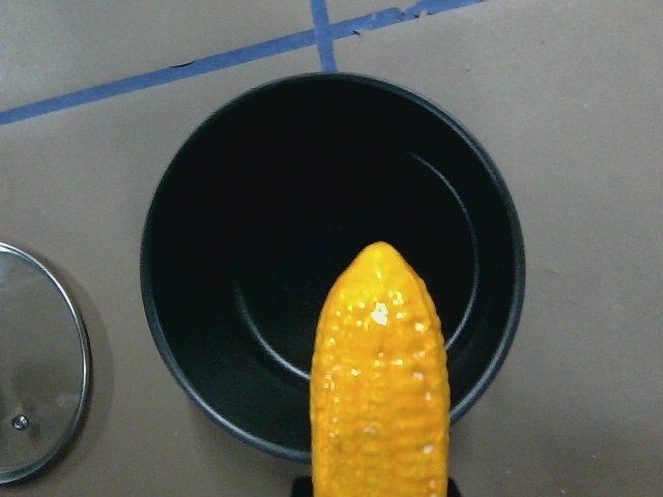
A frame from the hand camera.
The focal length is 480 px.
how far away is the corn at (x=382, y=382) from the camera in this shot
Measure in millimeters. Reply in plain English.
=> The range from the camera to the corn at (x=382, y=382) is 130 mm.
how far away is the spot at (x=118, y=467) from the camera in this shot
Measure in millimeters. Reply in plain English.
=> The range from the camera to the spot at (x=118, y=467) is 327 mm.
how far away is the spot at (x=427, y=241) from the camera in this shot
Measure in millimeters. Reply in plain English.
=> The range from the camera to the spot at (x=427, y=241) is 279 mm.
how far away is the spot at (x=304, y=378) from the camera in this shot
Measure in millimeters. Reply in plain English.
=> The range from the camera to the spot at (x=304, y=378) is 286 mm.
